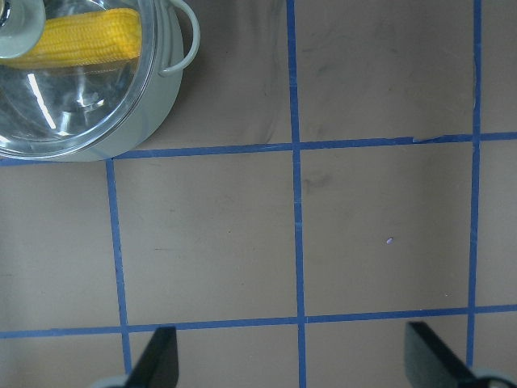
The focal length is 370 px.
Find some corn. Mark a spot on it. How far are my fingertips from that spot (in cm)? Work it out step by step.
Where the fingertips would meet: at (288, 331), depth ≈ 16.0 cm
Corn: at (81, 36), depth ≈ 38.4 cm
Ahead = object depth − fingertip depth = 38.4 − 16.0 = 22.4 cm
Right of the fingertips ≈ -19.8 cm
Down from the fingertips ≈ -22.0 cm
Total distance = √(ahead² + right² + down²) = √(22.4² + (-19.8)² + (-22.0)²) = 37.1 cm
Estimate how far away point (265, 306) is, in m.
0.51
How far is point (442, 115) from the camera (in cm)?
48.2
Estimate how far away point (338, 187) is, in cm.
49.2
